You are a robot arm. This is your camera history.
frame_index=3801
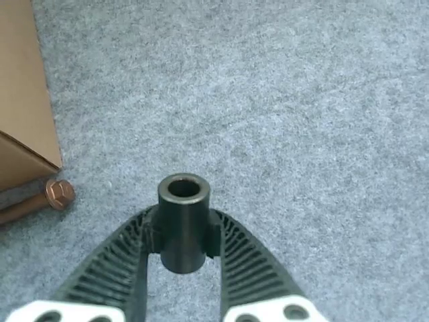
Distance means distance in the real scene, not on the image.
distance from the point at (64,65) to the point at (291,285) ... 23.6 cm
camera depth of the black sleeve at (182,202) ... 10.5 cm
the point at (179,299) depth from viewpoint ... 16.9 cm
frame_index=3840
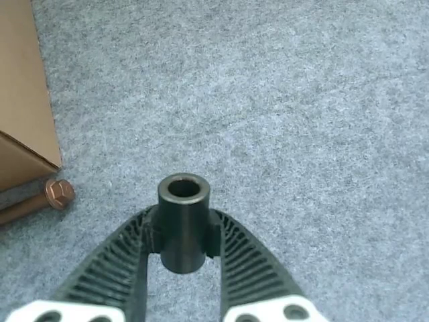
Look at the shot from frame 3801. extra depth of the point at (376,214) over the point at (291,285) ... 9.0 cm
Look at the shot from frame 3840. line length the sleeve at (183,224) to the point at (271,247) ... 8.5 cm
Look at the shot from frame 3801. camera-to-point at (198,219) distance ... 11.1 cm
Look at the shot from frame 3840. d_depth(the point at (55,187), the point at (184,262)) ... 7.0 cm
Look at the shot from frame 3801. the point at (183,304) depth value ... 16.8 cm
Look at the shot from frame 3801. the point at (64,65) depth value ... 23.9 cm
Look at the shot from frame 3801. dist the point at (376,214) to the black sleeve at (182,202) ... 12.8 cm
